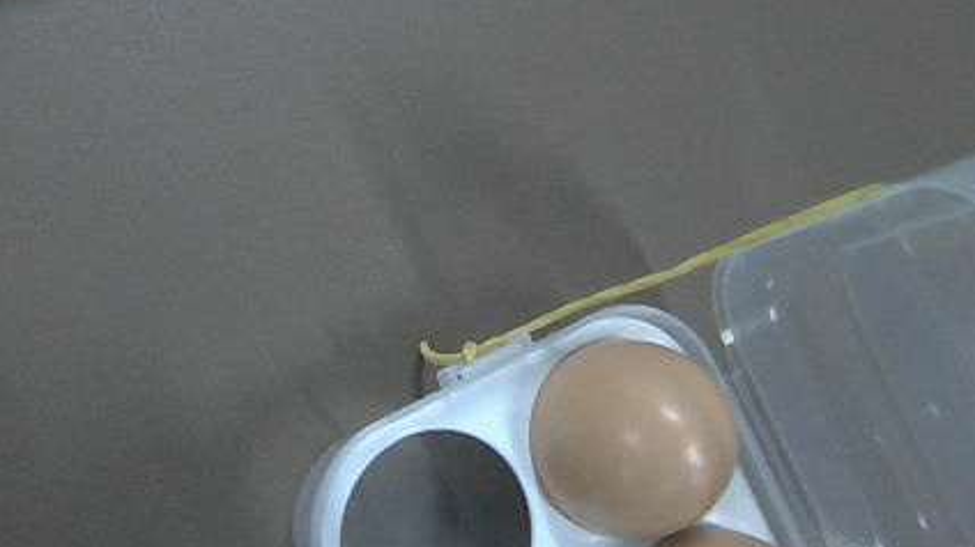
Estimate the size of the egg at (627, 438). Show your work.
Physical span ≈ 4.4 cm
Endpoints: (530, 438), (736, 438)
Apparent span = 736 − 530 = 206 px
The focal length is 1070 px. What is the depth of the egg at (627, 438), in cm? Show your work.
Depth = focal length × physical span / apparent span = 1070 × 4.4 / 206 = 22.9 cm
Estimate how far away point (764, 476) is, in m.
0.249
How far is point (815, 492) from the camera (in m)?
0.248
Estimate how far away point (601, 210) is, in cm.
29.3
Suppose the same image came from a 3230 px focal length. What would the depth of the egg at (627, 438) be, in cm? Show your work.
Depth = focal length × physical span / apparent span = 3230 × 4.4 / 206 = 69.0 cm
